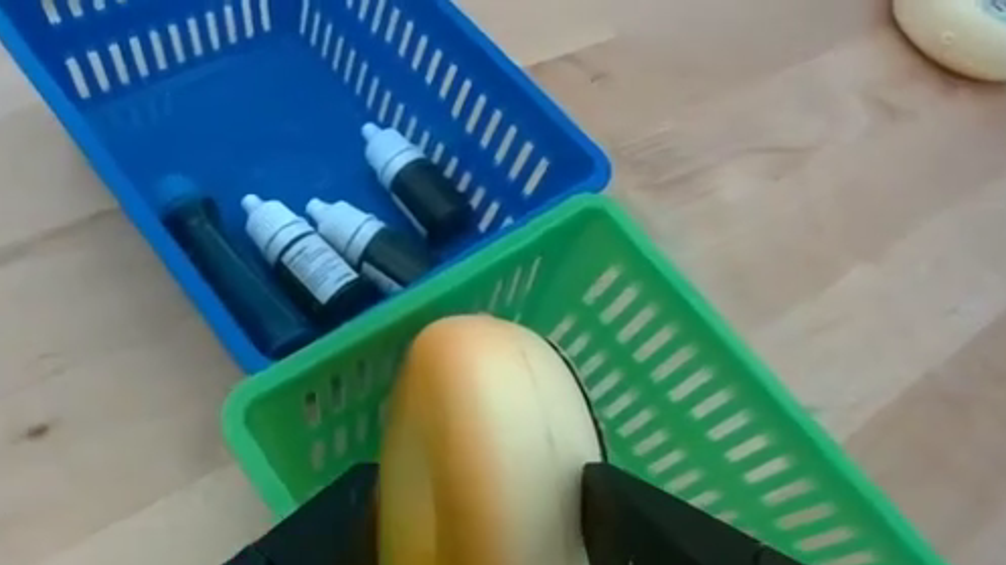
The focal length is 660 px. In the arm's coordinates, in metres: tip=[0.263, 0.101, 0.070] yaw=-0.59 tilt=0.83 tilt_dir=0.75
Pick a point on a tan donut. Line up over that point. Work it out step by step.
Tan donut: at (490, 444)
Going straight down, the gripper lands at: (478, 486)
Gap right in the image ≈ 0.000 m
Gap up in the image ≈ 0.005 m
Image right, in the arm's axes = (cos(yaw), sin(yaw)) = (cos(-0.59), sin(-0.59)) = (0.831, -0.556)
Image up, in the arm's axes = (-sin(yaw), cos(yaw)) = (0.556, 0.831)
Move = gap right * image right + gap up * image up = 0.000 * (0.831, -0.556) + 0.005 * (0.556, 0.831) = (0.003, 0.004) m
Goal = tip + move = (0.263, 0.101) + (0.003, 0.004) = (0.266, 0.105) m
Distance to move = sqrt(0.003^2 + 0.004^2) = 0.005 m
Lined up before the move (within 0.02 m)? 0.005 < 0.02, so yes
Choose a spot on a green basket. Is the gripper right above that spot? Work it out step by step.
Green basket: at (711, 434)
Going straight down, the gripper lands at: (478, 486)
Gap right in the image ≈ 0.065 m
Gap up in the image ≈ 0.023 m
Image right, in the arm's axes = (cos(yaw), sin(yaw)) = (cos(-0.59), sin(-0.59)) = (0.831, -0.556)
Image up, in the arm's axes = (-sin(yaw), cos(yaw)) = (0.556, 0.831)
Move = gap right * image right + gap up * image up = 0.065 * (0.831, -0.556) + 0.023 * (0.556, 0.831) = (0.067, -0.017) m
Goal = tip + move = (0.263, 0.101) + (0.067, -0.017) = (0.330, 0.084) m
Distance to move = sqrt(0.067^2 + (-0.017)^2) = 0.069 m
Lined up (within 0.02 m)? 0.069 >= 0.02, so no
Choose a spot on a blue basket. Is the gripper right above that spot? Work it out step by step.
Blue basket: at (225, 92)
Going straight down, the gripper lands at: (478, 486)
Gap right in the image ≈ -0.062 m
Gap up in the image ≈ 0.162 m
Image right, in the arm's axes = (cos(yaw), sin(yaw)) = (cos(-0.59), sin(-0.59)) = (0.831, -0.556)
Image up, in the arm's axes = (-sin(yaw), cos(yaw)) = (0.556, 0.831)
Move = gap right * image right + gap up * image up = -0.062 * (0.831, -0.556) + 0.162 * (0.556, 0.831) = (0.039, 0.169) m
Goal = tip + move = (0.263, 0.101) + (0.039, 0.169) = (0.302, 0.270) m
Distance to move = sqrt(0.039^2 + 0.169^2) = 0.173 m
Lined up (within 0.02 m)? 0.173 >= 0.02, so no
